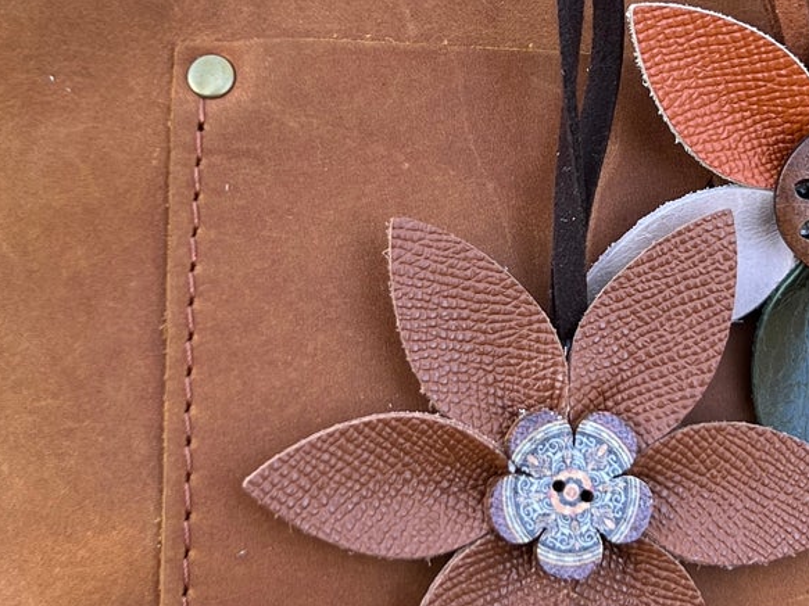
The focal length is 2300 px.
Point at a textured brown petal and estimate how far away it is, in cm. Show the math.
Pixel: (386, 484)
Edges: (244, 487), (501, 474)
Apparent size = sqrt((501 - 244)**2 + (487 - 474)**2) = 257 px
True size ~ 4.0 cm
Depth = focal length * true size / apparent size = 2300 * 4.0 / 257 = 35.8 cm
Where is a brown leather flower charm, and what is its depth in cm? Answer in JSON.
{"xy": [564, 491], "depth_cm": 35.6}
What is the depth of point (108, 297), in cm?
37.4
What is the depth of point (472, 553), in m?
0.359
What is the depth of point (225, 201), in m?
0.375
